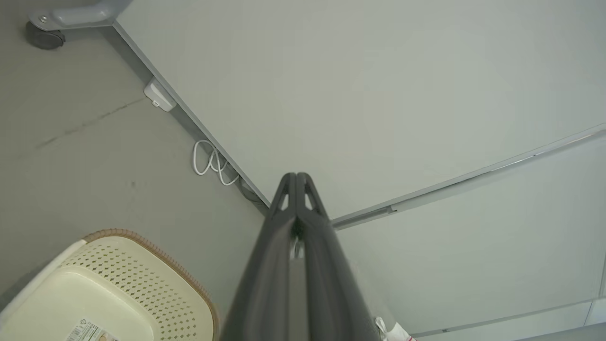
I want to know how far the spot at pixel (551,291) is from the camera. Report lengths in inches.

43.2 in

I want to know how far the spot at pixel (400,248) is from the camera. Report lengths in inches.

39.9 in

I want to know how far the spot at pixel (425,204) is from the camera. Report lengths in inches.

34.4 in

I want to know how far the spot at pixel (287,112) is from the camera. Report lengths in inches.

28.0 in

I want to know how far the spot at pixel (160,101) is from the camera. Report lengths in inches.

27.9 in

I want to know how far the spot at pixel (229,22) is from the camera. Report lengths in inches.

23.0 in

